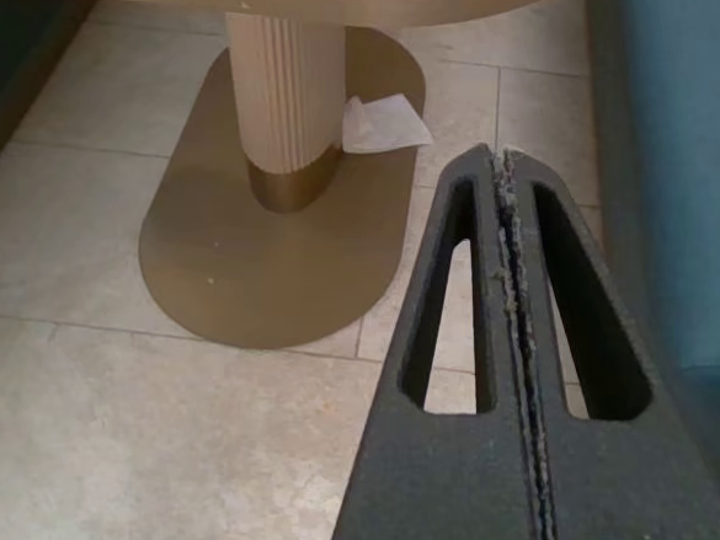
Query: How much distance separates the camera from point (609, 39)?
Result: 980 mm.
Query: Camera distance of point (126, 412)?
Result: 1022 mm.
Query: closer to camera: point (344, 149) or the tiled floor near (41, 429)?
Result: The tiled floor near (41, 429).
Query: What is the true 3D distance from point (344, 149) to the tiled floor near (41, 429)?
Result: 574 mm.
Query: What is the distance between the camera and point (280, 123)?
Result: 1058 mm.
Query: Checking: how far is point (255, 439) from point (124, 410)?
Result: 169 mm.
